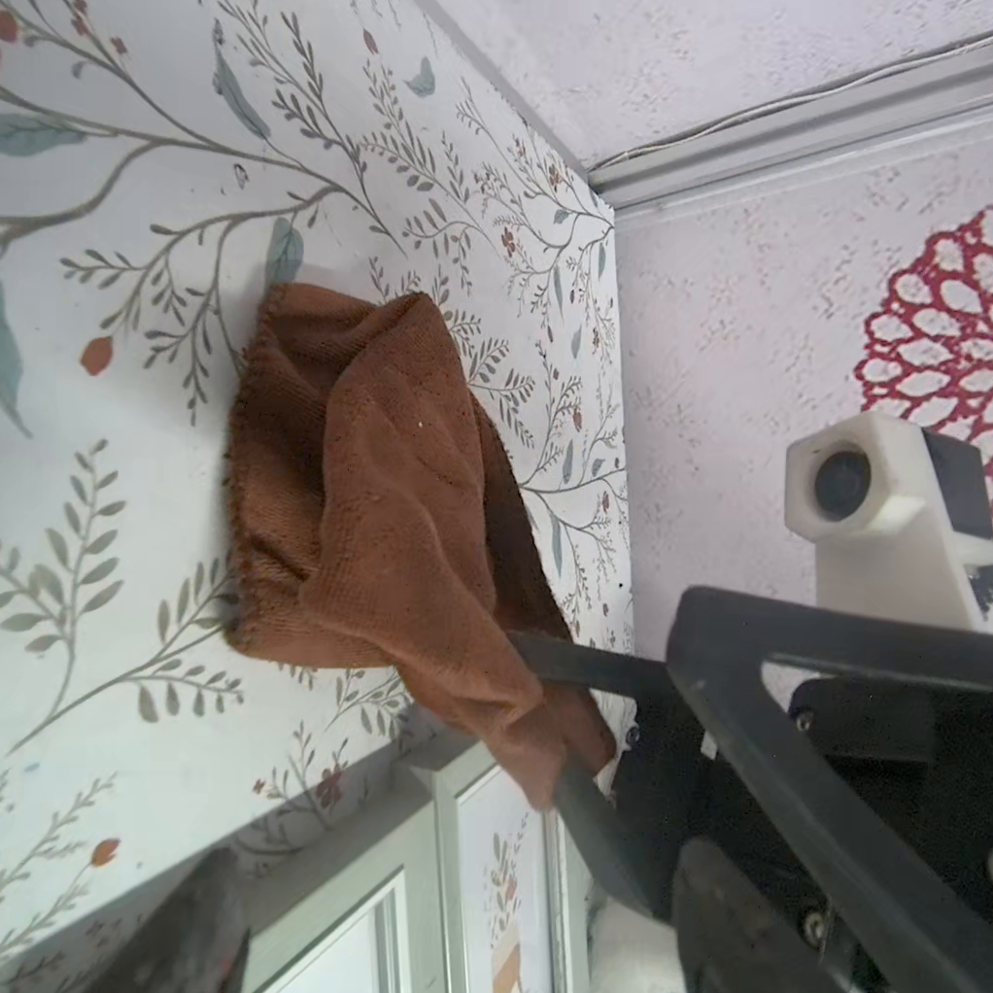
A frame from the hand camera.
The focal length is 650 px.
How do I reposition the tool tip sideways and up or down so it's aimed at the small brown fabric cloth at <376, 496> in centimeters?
2.7 centimeters left, 1.1 centimeters up
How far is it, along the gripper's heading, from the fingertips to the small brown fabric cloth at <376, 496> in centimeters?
around 9.7 centimeters
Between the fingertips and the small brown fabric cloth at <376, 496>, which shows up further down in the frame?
the fingertips
